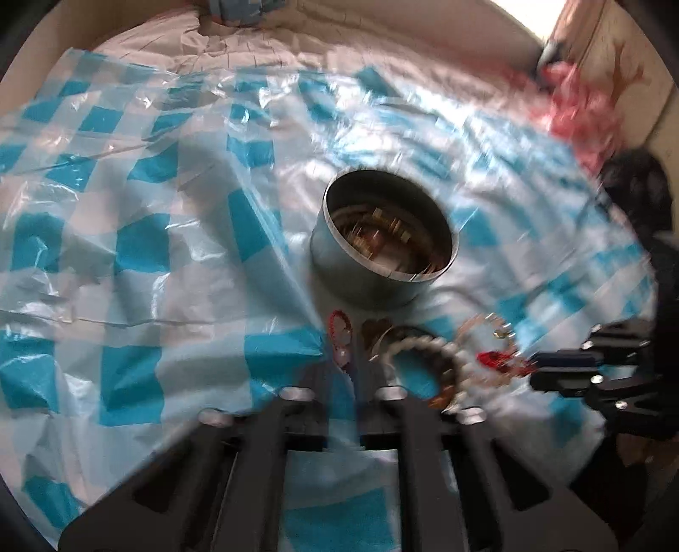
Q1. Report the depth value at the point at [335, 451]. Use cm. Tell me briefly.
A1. About 11.5 cm from the camera.

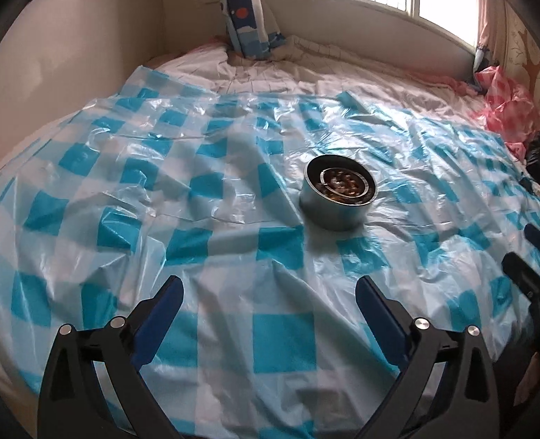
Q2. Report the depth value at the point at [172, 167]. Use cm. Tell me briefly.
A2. About 31.8 cm from the camera.

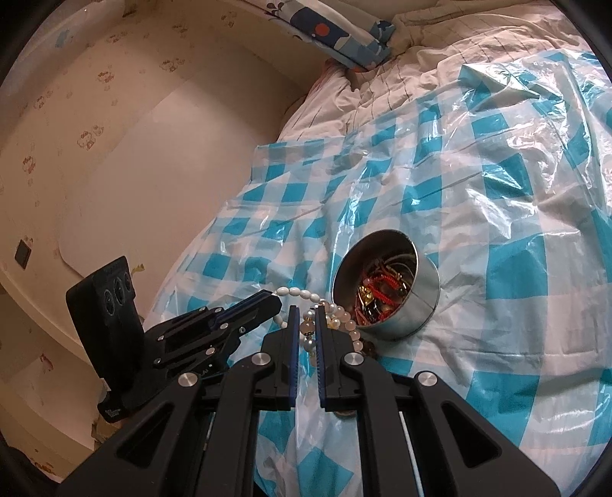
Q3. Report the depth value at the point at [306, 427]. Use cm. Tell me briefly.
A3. About 18.7 cm from the camera.

